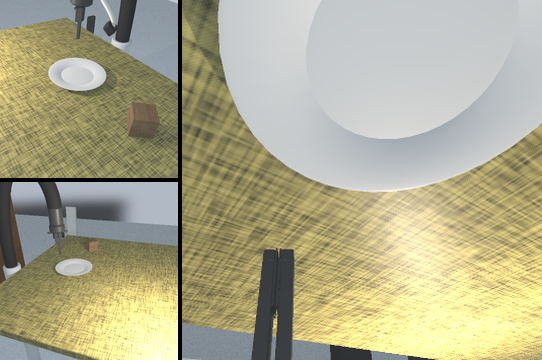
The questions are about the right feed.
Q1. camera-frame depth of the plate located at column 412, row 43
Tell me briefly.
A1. 15.9 cm, roughly.

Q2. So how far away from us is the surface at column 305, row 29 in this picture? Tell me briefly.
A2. It's roughly 14.2 cm from the lens.

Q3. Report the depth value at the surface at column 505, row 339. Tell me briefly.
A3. The depth is 64.4 cm.

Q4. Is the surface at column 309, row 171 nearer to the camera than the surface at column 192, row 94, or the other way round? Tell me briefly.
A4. The surface at column 192, row 94 is the nearer one.

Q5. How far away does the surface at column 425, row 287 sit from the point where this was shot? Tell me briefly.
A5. Somewhere near 40.7 cm.

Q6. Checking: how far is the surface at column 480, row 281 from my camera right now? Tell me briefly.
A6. Around 41.3 cm.

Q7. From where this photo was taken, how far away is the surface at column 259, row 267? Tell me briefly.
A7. The depth is 31.3 cm.

